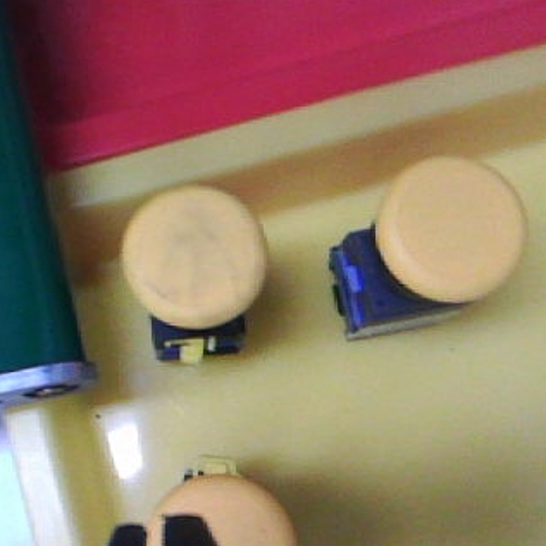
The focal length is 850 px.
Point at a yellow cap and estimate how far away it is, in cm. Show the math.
Pixel: (450, 224)
Endpoints: (380, 205), (521, 252)
Size in the image = √((521 - 380)² + (252 - 205)²) = 149 px
True size ≈ 3.7 cm
Distance from the camera = focal length × true size / size in the image = 850 × 3.7 / 149 = 21.1 cm
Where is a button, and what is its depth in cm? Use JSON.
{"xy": [243, 514], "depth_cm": 21.0}
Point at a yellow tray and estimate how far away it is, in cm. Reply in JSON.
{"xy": [488, 474], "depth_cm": 28.2}
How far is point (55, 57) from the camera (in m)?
0.310
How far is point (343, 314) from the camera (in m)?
0.288
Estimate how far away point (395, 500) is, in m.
0.282
